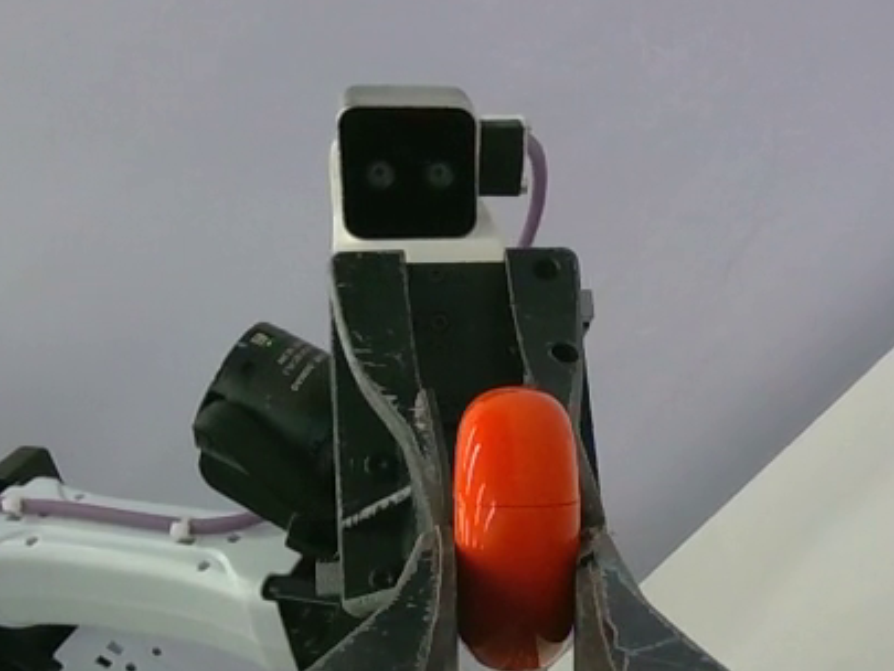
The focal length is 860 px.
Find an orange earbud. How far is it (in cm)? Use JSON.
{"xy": [515, 466], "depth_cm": 13.2}
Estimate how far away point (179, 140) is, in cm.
68.2
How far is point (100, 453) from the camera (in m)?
0.74
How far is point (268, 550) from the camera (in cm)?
37.3
